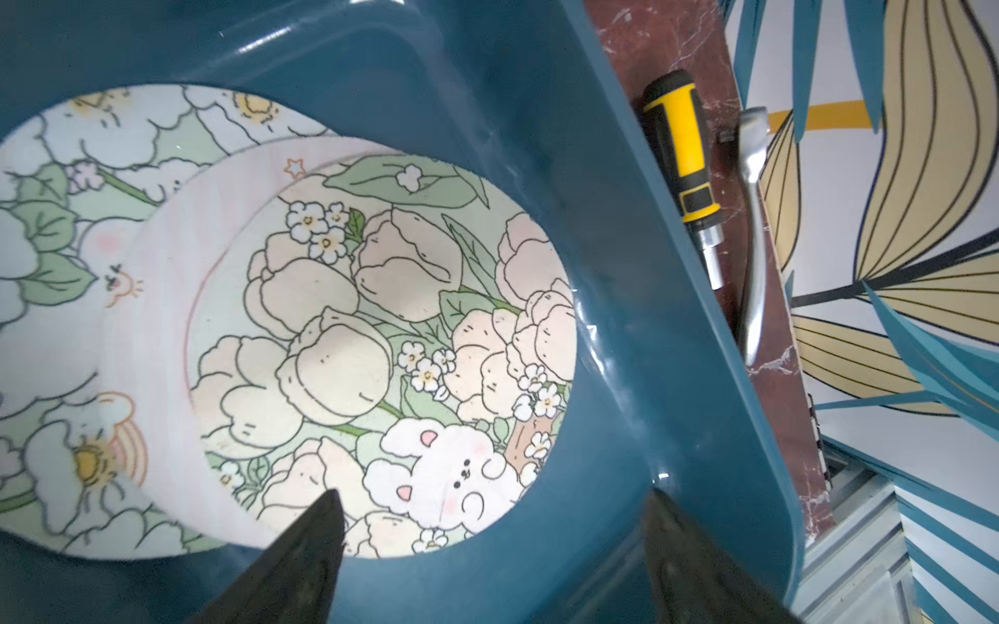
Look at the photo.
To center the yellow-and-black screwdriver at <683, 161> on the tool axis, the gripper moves 10 centimetres right and 7 centimetres up.
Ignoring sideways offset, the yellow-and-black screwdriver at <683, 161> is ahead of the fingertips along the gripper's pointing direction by 14 centimetres.
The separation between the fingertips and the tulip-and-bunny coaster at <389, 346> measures 9 centimetres.
